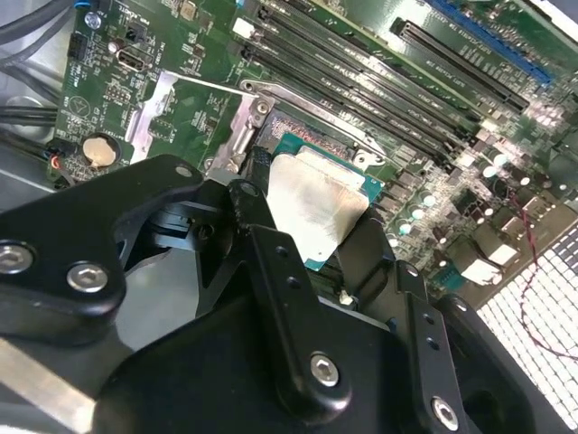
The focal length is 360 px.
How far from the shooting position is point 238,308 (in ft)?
0.24

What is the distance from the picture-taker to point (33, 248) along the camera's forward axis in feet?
0.20

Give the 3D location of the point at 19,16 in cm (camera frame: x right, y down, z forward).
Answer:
(-15.1, -11.2, 20.0)

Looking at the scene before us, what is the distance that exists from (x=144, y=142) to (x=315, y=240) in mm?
100

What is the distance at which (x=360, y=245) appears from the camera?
140 millimetres

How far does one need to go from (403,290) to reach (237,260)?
51mm

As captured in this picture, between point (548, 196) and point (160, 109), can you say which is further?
point (548, 196)

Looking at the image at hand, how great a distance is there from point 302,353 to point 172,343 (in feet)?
0.07

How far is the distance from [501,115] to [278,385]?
223 millimetres

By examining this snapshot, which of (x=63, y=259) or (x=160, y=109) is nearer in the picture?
(x=63, y=259)

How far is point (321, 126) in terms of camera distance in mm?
219

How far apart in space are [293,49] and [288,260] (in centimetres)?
15.0

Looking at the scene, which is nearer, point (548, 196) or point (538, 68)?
point (538, 68)

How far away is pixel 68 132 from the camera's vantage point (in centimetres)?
22.3

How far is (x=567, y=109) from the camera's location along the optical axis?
0.705ft

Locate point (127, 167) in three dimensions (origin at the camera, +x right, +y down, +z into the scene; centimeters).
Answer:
(-4.1, -1.2, 9.2)

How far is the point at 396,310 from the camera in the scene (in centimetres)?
10.0

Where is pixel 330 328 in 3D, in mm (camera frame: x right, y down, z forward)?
(9, 22, 71)

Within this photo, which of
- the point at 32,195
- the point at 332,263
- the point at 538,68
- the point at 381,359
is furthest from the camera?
the point at 332,263

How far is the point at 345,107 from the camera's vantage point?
21.2 centimetres

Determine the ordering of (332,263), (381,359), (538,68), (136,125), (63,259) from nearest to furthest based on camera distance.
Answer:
(63,259), (381,359), (136,125), (538,68), (332,263)

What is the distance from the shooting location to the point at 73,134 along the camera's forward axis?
22.3 centimetres
